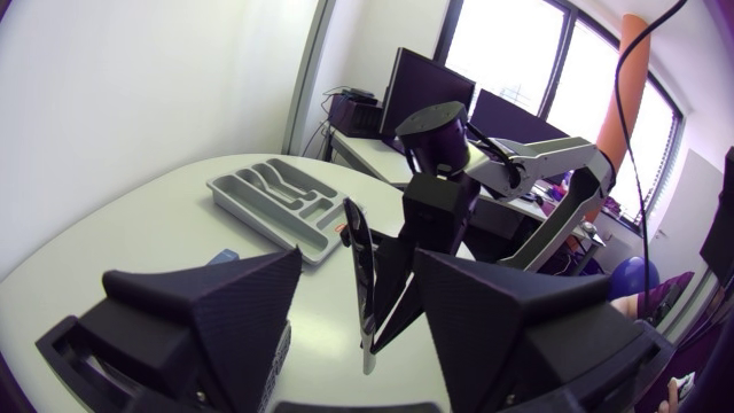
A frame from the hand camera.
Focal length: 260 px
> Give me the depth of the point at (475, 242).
2.098 meters
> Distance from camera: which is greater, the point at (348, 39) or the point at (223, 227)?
The point at (348, 39)
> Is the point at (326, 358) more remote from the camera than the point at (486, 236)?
No
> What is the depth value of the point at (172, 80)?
0.566 meters
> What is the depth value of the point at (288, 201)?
0.678 meters
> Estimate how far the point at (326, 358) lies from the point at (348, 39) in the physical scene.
1.976 meters
